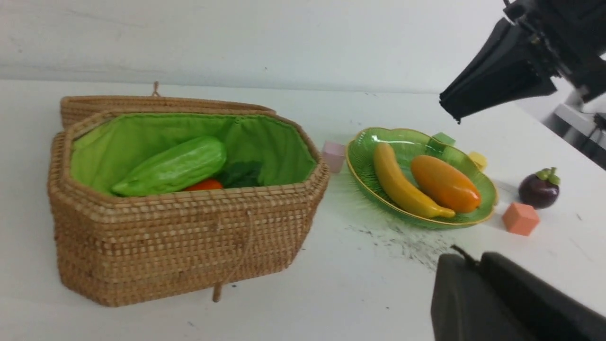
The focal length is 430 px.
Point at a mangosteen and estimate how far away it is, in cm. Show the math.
Location: (539, 186)
Edges: (534, 173), (546, 207)
Apparent size = sqrt((546 - 534)^2 + (207 - 173)^2) = 36 px
Physical size ≈ 5.9 cm
Distance = focal length * physical size / apparent size = 430 * 5.9 / 36 = 70.5 cm
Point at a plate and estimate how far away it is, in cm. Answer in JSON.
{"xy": [413, 143], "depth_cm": 75.4}
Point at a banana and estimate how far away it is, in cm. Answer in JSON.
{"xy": [411, 199], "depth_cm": 60.6}
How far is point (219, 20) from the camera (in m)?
0.748
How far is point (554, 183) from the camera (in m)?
0.706
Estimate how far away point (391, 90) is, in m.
1.009
